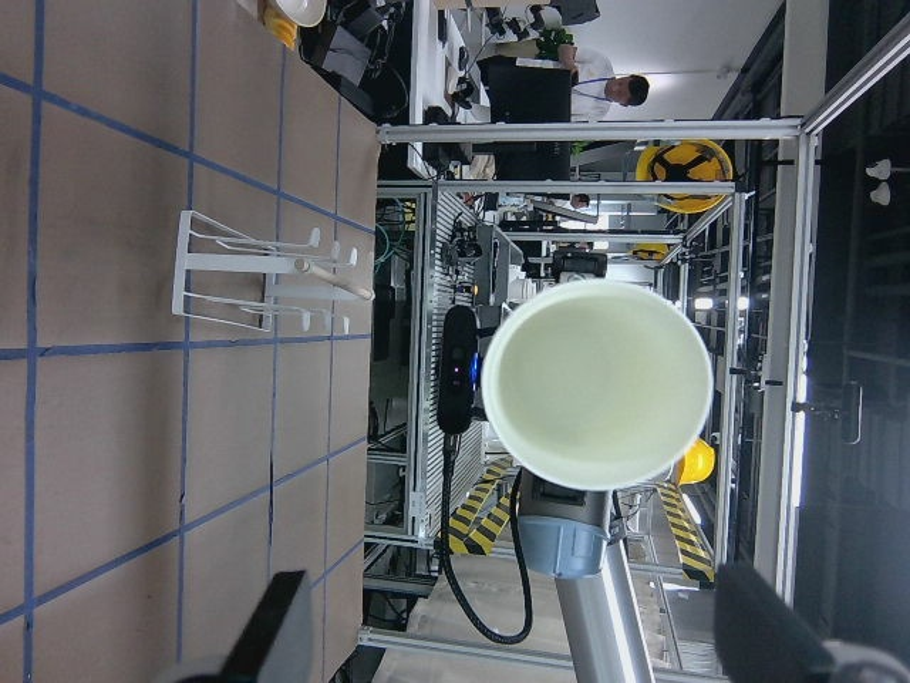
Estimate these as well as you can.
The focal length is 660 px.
Find the true width of the pale cream IKEA cup. 0.111 m.
